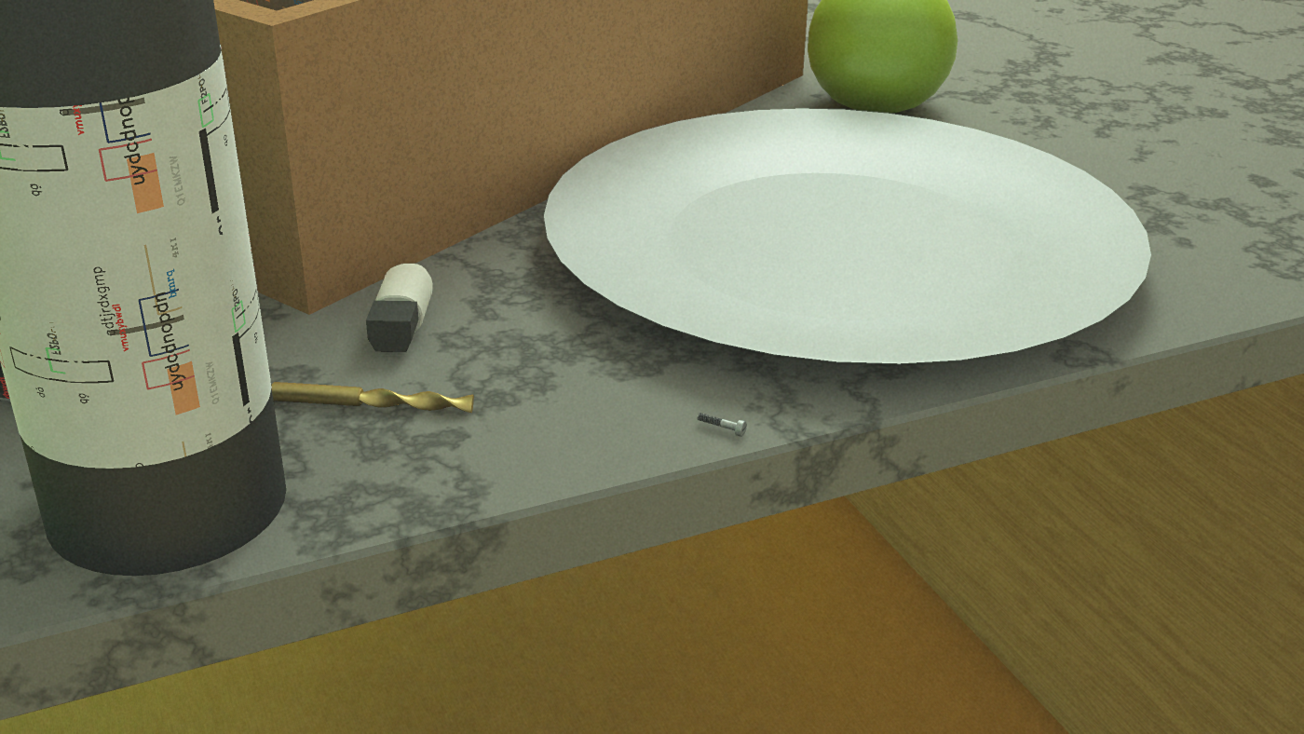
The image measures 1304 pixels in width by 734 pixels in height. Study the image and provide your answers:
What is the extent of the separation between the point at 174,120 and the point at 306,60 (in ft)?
0.547

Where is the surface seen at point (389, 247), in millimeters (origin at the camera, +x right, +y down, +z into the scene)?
(-112, -51, 600)

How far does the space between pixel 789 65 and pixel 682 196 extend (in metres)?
0.191

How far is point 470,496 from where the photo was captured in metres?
0.468

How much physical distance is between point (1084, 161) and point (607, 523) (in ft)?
1.242

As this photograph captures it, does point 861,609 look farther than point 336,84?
Yes

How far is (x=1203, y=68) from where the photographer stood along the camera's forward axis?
2.805ft

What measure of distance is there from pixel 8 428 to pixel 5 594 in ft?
0.317

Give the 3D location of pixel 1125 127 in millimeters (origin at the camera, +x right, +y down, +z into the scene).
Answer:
(259, -131, 768)

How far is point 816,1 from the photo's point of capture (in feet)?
3.181

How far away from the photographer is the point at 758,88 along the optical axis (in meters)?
0.800

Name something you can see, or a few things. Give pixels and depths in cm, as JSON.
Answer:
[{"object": "plug", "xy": [399, 307], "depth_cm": 54.7}]

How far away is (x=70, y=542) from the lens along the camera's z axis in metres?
0.429

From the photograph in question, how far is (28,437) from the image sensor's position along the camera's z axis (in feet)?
1.366

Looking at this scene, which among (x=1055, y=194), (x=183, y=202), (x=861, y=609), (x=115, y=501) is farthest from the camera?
(x=861, y=609)

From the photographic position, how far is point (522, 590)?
166.6 cm

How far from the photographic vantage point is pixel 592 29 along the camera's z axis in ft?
2.175

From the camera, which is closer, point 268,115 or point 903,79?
point 268,115
